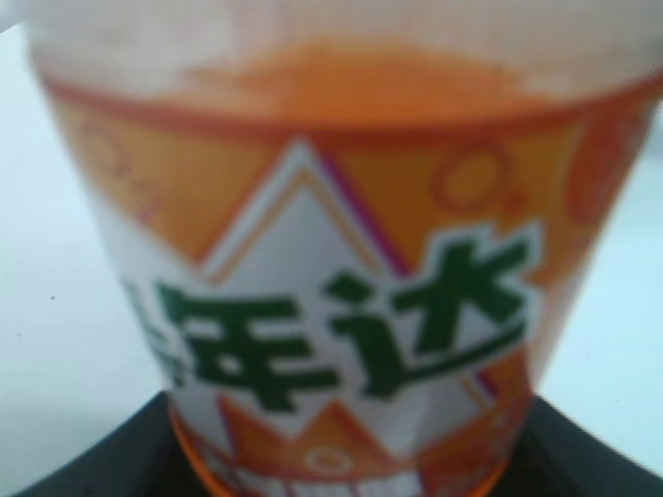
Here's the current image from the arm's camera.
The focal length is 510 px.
Input: Give me the range from the camera to the spot at pixel [124, 349]. Reply in plain English.
Output: The photo places the spot at pixel [124, 349] at a depth of 201 mm.
Input: Give me the range from the camera to the spot at pixel [42, 339]. Reply in plain English.
Output: The photo places the spot at pixel [42, 339] at a depth of 204 mm.
Input: Give me the range from the camera to the spot at pixel [57, 259]. Reply in plain English.
Output: The photo places the spot at pixel [57, 259] at a depth of 236 mm.
Input: Give me the range from the camera to the spot at pixel [29, 441]. Reply in plain English.
Output: The photo places the spot at pixel [29, 441] at a depth of 173 mm.
Input: Give me the range from the camera to the spot at pixel [594, 278]. Reply in plain English.
Output: The photo places the spot at pixel [594, 278] at a depth of 231 mm.
Input: Give me the range from the camera to the spot at pixel [636, 351]. Reply in plain English.
Output: The photo places the spot at pixel [636, 351] at a depth of 202 mm.
Input: I want to know how far the spot at pixel [60, 211] is from the camera. Reply in plain English.
Output: The depth of the spot at pixel [60, 211] is 259 mm.
Input: If you stretched a string from the spot at pixel [594, 278] straight to the spot at pixel [636, 351], how long would it be? Reply in plain English.
Output: The distance from the spot at pixel [594, 278] to the spot at pixel [636, 351] is 39 mm.
